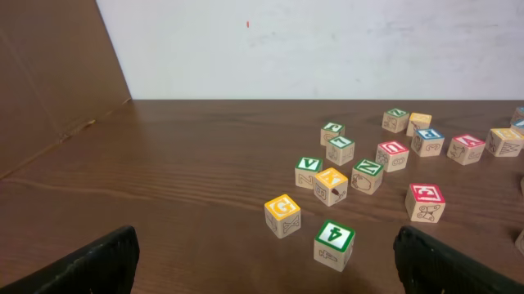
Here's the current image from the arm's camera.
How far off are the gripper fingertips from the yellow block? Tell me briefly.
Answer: Distance from the fingertips to the yellow block: 19.0 cm.
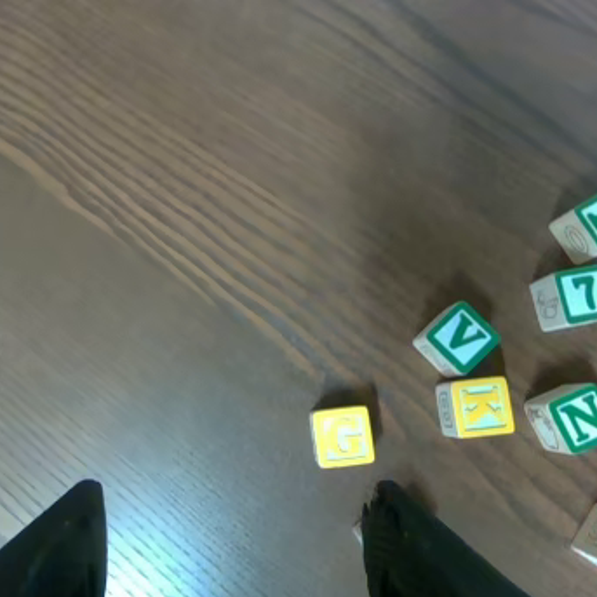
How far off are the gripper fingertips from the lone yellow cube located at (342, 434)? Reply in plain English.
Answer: Distance from the fingertips to the lone yellow cube located at (342, 434): 21.9 cm.
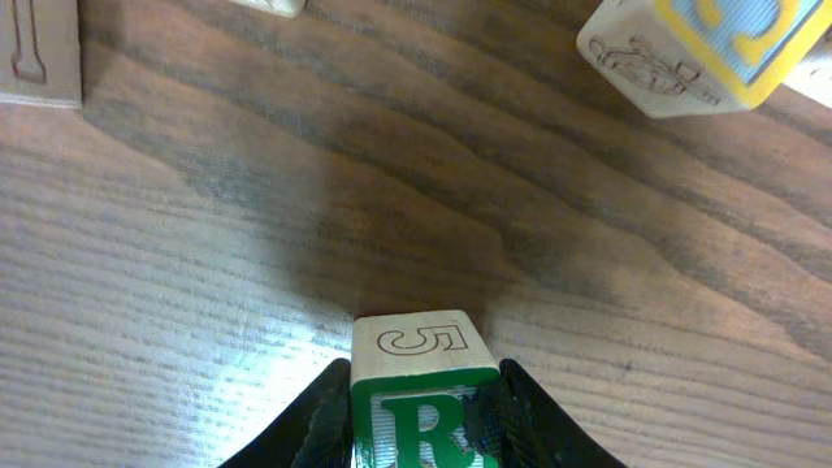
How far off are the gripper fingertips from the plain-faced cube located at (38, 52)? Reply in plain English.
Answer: Distance from the fingertips to the plain-faced cube located at (38, 52): 10.0 cm.
